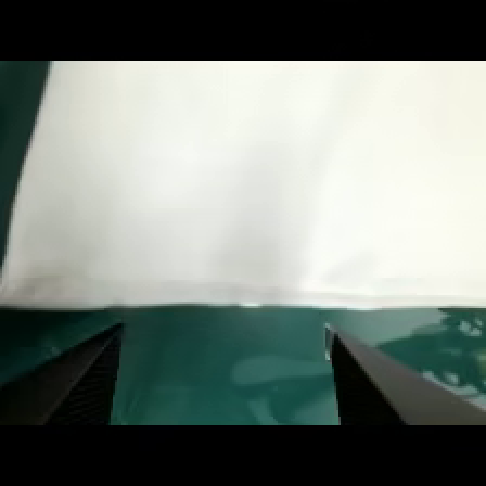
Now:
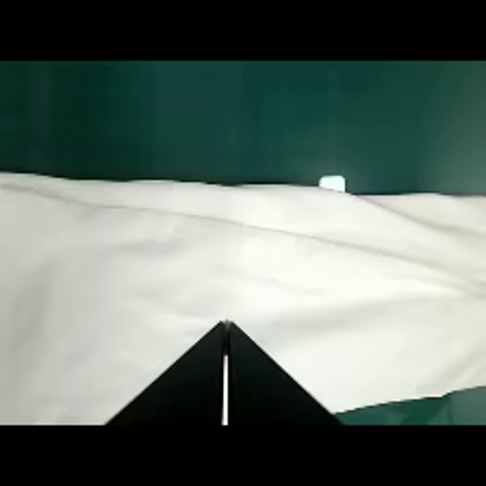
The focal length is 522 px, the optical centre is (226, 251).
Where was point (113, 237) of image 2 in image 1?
out of view
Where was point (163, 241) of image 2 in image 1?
out of view
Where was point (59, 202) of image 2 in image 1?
out of view
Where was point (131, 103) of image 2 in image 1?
out of view
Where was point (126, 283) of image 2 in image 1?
out of view
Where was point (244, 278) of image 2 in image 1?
out of view
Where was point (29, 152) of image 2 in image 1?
out of view
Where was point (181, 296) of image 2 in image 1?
out of view
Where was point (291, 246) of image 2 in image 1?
out of view
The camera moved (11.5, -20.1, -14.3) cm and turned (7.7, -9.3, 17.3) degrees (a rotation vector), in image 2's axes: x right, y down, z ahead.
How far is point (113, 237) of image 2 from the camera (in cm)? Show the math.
In image 1: out of view, so can't triangulate
Depth: about 31.2 cm
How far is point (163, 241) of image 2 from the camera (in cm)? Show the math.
In image 1: out of view, so can't triangulate
Depth: about 32.6 cm
